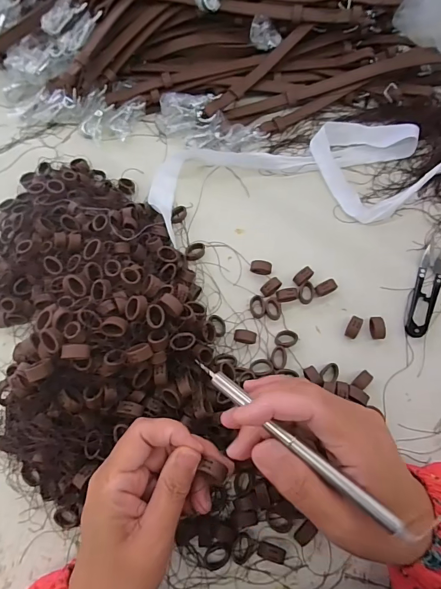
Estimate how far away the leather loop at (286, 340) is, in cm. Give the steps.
Endpoints: (274, 338), (298, 338)
Actual size ~ 2.2 cm
Size in the image = 298 - 274 = 24 px
Focal length ~ 370 px
Depth = focal length * actual size / size in the image = 370 * 2.2 / 24 = 33.9 cm
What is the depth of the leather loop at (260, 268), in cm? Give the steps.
Endpoints: (249, 267), (271, 267)
Actual size ~ 2.2 cm
Size in the image = 271 - 249 = 22 px
Depth = focal length * actual size / size in the image = 370 * 2.2 / 22 = 37.0 cm
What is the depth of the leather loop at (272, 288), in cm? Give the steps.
Endpoints: (262, 294), (278, 279)
Actual size ~ 2.2 cm
Size in the image = sqrt((278 - 262)**2 + (294 - 279)**2) = 22 px
Depth = focal length * actual size / size in the image = 370 * 2.2 / 22 = 37.0 cm
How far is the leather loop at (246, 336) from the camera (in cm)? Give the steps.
Endpoints: (233, 334), (256, 339)
Actual size ~ 2.2 cm
Size in the image = sqrt((256 - 233)**2 + (339 - 334)**2) = 24 px
Depth = focal length * actual size / size in the image = 370 * 2.2 / 24 = 33.9 cm
